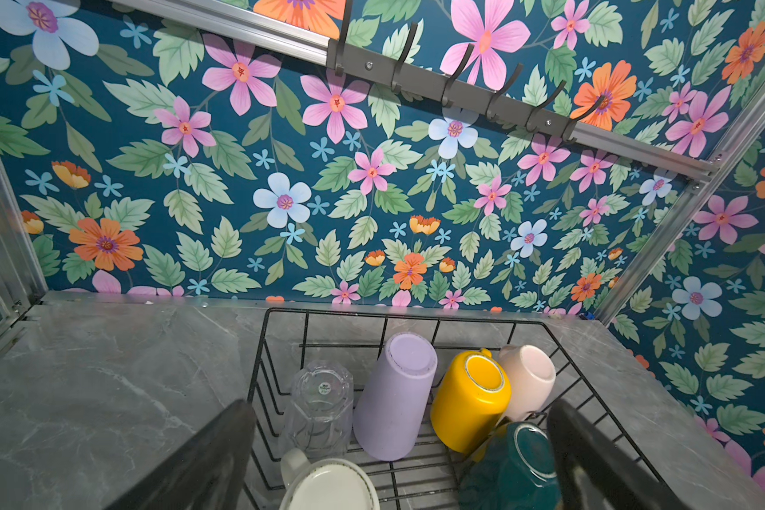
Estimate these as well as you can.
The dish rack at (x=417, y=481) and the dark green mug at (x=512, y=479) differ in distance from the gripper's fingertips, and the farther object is the dish rack.
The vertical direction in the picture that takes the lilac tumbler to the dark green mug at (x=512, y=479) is down.
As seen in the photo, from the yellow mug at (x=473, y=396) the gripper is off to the left.
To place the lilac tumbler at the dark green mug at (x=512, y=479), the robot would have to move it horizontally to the right in the image.
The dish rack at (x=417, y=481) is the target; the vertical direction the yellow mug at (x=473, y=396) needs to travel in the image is down.
